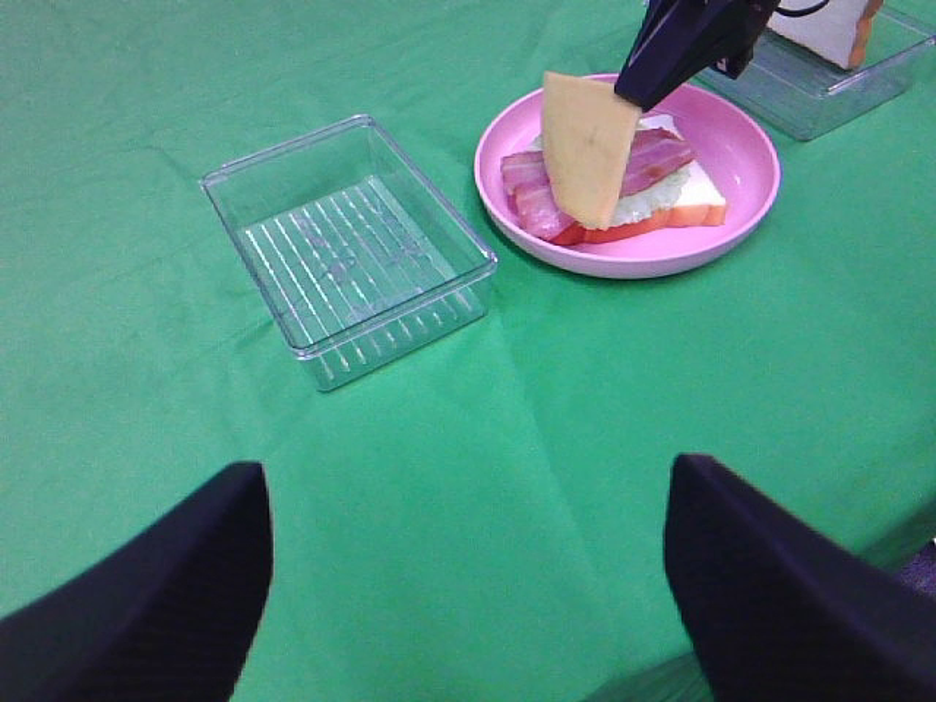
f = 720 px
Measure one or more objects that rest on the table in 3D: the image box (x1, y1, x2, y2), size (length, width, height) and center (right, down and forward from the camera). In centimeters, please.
clear plastic basket: [202, 116, 497, 390]; [19.3, 13.2, 5.0]; [-8.0, -7.4, 48.6] cm

